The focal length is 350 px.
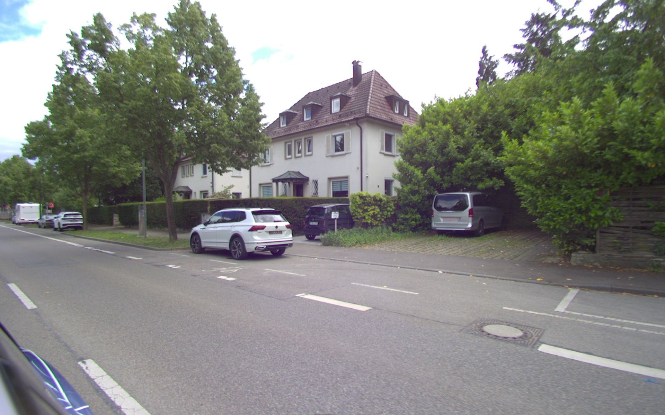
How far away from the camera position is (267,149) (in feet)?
55.5

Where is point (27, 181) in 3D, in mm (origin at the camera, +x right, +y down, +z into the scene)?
(-35393, -2831, 40786)

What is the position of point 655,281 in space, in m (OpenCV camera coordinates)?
(6.14, 1.38, 6.47)

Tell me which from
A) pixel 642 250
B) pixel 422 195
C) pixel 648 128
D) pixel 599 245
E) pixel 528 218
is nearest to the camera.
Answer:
pixel 648 128

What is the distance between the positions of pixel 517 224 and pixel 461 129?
5784mm

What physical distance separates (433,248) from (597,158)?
5.38m

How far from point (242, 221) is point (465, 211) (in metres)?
8.87

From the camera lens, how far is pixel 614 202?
25.2 feet

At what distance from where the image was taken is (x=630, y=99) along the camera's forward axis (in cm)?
660

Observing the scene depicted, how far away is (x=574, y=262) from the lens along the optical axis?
26.7 ft

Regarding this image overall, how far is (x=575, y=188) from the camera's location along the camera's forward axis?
7.85 m

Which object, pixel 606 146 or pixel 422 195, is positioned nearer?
pixel 606 146

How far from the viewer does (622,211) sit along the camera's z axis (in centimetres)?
762

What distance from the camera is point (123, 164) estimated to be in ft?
92.4

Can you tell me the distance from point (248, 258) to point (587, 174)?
9568 millimetres

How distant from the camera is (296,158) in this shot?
2513 cm

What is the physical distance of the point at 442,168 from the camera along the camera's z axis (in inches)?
644

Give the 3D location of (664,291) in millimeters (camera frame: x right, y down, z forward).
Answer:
(5777, 1423, 5924)

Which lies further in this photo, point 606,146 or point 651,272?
point 606,146

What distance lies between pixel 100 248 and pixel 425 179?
15.4 meters

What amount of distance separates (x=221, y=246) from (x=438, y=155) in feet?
34.0

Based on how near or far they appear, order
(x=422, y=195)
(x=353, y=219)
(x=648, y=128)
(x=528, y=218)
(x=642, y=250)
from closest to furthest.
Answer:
1. (x=648, y=128)
2. (x=642, y=250)
3. (x=353, y=219)
4. (x=422, y=195)
5. (x=528, y=218)

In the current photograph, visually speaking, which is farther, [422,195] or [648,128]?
[422,195]
